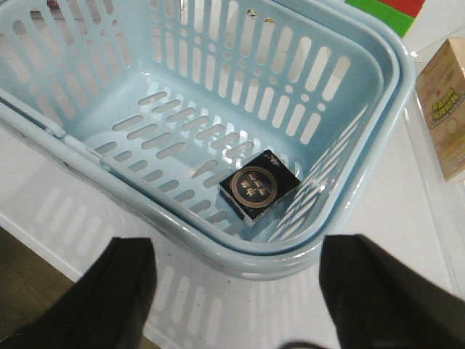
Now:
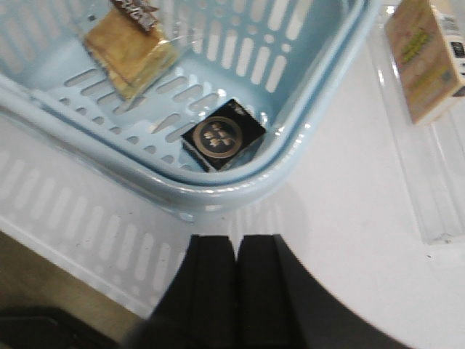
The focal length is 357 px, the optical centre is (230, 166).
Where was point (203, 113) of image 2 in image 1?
[239, 161]
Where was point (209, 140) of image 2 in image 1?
[246, 189]
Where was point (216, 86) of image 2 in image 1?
[252, 135]
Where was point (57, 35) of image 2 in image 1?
[108, 84]
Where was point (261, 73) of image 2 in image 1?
[296, 126]
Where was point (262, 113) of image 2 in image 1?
[296, 163]
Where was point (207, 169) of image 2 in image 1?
[242, 217]
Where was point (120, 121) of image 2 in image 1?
[162, 164]
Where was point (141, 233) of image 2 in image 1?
[177, 276]
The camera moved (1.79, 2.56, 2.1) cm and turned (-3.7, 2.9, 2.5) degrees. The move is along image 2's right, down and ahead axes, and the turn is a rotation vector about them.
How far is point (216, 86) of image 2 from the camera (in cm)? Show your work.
Match in image 1: (252, 135)
Lens distortion: small
Without the rotation = (252, 135) rotated by (3.7, -2.9, -2.5) degrees = (232, 111)
Shift in y = 111 - 86 = 25 px
Pixels from centre = 111 - 166 = -55 px
Depth = (focal length · move down - pixels from centre · move ahead) / shift = (357 · 2.56 - (-55) · 2.1) / 25 = (913.92 - (-115.5)) / 25 = 1029.42 / 25 = 41.2 cm
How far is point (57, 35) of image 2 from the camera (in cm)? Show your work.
Match in image 1: (108, 84)
Lens distortion: small
Without the rotation = (108, 84) rotated by (3.7, -2.9, -2.5) degrees = (81, 64)
Shift in y = 64 - 35 = 29 px
Pixels from centre = 64 - 166 = -102 px
Depth = (focal length · move down - pixels from centre · move ahead) / shift = (357 · 2.56 - (-102) · 2.1) / 29 = (913.92 - (-214.2)) / 29 = 1128.12 / 29 = 38.9 cm
